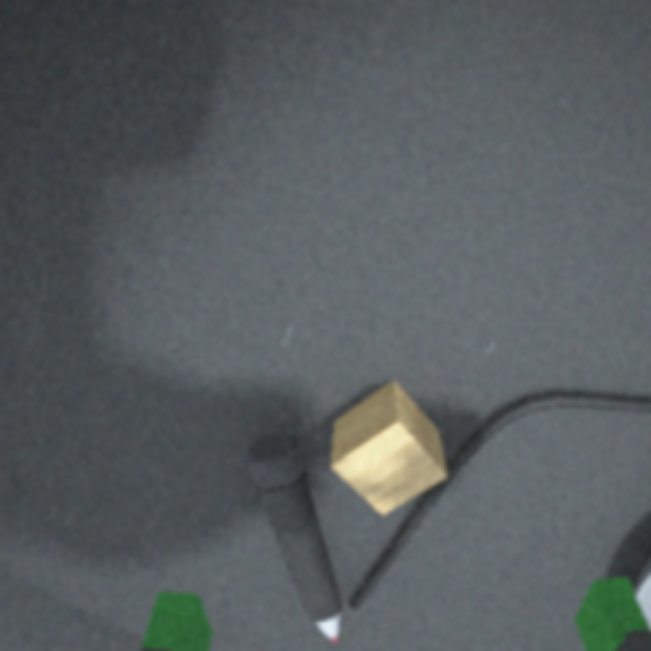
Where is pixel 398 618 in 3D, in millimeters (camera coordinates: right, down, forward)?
(37, 146, 222)

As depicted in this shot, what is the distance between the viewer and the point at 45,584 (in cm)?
23.2

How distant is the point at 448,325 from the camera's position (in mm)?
163

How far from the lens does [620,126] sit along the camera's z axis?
13.3 cm

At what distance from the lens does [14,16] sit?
0.423ft

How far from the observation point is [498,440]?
0.18 meters

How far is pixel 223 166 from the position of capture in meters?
0.15

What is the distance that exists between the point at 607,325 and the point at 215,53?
151mm

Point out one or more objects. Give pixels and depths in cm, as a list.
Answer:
- cube (388, 448): 15.1 cm
- marker (296, 526): 17.7 cm

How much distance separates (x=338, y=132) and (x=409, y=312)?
61mm

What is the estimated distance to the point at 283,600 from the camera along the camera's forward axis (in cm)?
22.1

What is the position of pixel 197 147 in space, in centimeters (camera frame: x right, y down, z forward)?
(-3.8, -5.6, 14.7)

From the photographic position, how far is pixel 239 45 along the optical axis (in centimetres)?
13.5
